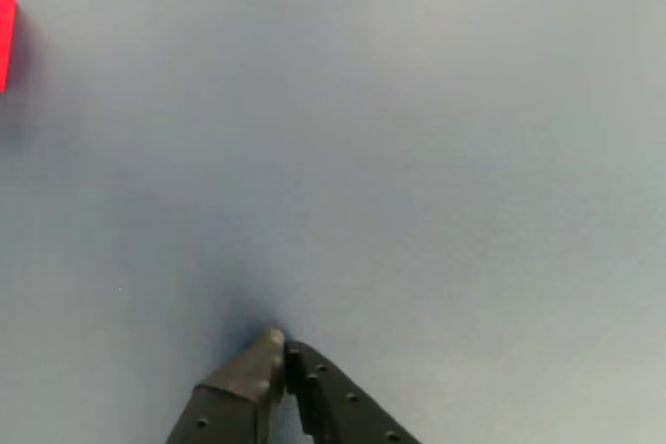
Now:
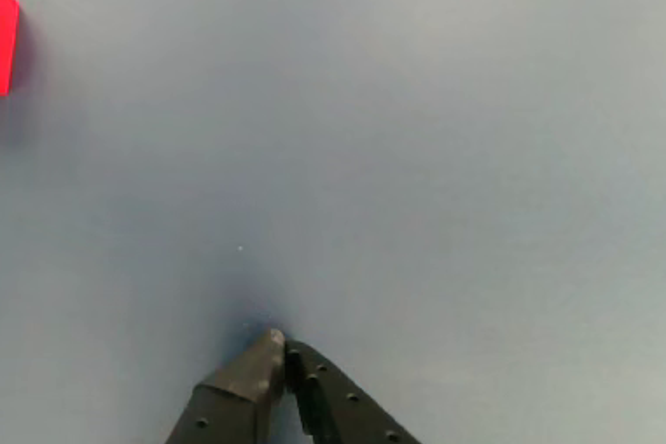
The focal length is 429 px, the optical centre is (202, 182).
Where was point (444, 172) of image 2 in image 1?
[444, 171]
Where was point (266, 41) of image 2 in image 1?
[265, 38]
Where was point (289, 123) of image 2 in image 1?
[288, 121]
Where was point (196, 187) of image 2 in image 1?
[194, 186]
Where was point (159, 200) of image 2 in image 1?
[157, 198]
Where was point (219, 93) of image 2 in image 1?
[217, 91]
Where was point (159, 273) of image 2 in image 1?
[157, 272]
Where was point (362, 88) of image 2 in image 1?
[362, 86]
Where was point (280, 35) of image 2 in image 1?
[279, 33]
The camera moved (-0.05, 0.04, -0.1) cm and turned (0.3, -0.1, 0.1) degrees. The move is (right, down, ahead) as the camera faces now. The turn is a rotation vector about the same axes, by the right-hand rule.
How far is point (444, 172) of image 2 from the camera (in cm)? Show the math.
Match in image 1: (444, 171)
Lens distortion: small
With the camera's turn undone = (444, 171) rotated by (-0.3, 0.1, -0.1) degrees = (445, 173)
Disparity in x = 445 - 444 = 1 px, too small to triangulate
Depth ≈ 15.1 cm
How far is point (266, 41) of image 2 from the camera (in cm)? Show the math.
Match in image 1: (265, 38)
Lens distortion: small
With the camera's turn undone = (265, 38) rotated by (-0.3, 0.1, -0.1) degrees = (265, 40)
Disparity in x = 265 - 266 = -1 px, too small to triangulate
Depth ≈ 16.4 cm
